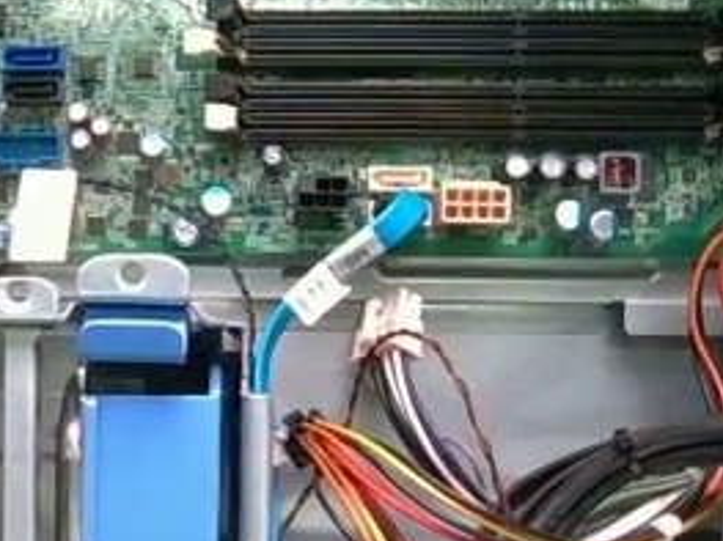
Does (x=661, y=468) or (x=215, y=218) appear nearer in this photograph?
(x=661, y=468)

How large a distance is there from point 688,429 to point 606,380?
6.1 centimetres

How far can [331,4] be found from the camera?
319 millimetres

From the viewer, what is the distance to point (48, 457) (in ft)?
0.567

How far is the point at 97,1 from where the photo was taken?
1.017ft

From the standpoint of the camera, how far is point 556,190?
0.322 metres

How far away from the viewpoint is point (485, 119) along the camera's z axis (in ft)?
1.035

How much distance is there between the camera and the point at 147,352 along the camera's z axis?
164 mm

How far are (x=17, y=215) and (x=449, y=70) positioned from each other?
0.434 ft

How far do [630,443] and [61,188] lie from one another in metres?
0.150

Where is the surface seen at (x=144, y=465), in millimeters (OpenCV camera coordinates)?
(-34, 31, 166)

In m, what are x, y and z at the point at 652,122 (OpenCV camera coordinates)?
(0.078, -0.040, 0.322)

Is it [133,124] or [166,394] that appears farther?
[133,124]

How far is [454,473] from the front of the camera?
29.5cm

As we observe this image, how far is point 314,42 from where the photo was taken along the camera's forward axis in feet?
1.021

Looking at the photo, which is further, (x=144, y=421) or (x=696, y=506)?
(x=696, y=506)

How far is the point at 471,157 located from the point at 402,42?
37 mm

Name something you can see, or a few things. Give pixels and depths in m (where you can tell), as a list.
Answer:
- disk [155, 457]: 0.166 m
- blue SATA cable [331, 267]
